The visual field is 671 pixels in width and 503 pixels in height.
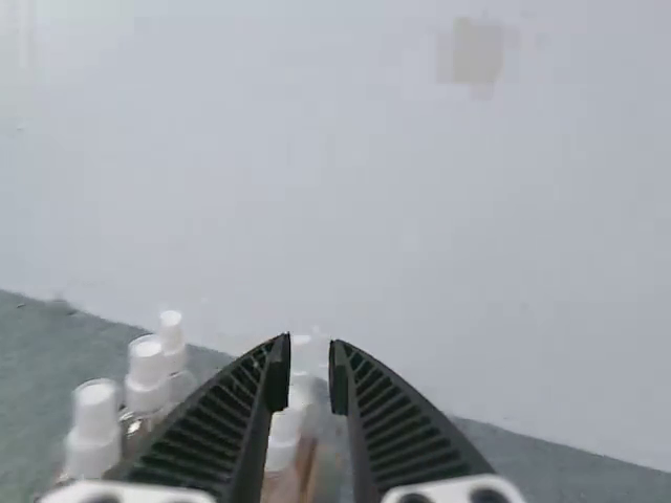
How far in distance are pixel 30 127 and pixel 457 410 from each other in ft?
1.880

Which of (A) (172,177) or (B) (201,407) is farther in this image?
(A) (172,177)

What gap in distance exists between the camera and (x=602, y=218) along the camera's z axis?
453 millimetres

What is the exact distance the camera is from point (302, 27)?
1.465 ft

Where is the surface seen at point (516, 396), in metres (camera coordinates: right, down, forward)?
(0.184, 0.155, 0.510)

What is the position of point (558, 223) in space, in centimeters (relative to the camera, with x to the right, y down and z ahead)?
(20.7, -2.8, 46.0)

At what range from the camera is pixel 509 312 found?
1.610 feet

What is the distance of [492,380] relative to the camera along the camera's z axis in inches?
20.08

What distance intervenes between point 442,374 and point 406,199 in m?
0.196

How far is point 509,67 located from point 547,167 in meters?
0.099

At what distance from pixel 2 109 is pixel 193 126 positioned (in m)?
0.234

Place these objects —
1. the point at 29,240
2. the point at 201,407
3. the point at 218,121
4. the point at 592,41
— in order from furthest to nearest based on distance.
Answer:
the point at 29,240 → the point at 218,121 → the point at 592,41 → the point at 201,407

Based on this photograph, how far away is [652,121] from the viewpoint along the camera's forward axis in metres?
0.423

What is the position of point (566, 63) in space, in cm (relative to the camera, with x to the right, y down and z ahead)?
(19.6, -16.7, 42.0)

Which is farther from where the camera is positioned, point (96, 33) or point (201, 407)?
point (96, 33)

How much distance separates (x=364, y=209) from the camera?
49.0cm

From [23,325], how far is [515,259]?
1.797ft

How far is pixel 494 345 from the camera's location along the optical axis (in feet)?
1.644

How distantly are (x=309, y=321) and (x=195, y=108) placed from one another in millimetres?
257

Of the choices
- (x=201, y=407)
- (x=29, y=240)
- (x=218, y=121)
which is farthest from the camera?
(x=29, y=240)

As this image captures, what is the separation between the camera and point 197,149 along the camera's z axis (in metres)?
0.504

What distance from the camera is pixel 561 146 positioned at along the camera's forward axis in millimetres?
439

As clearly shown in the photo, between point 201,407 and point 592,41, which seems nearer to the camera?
point 201,407
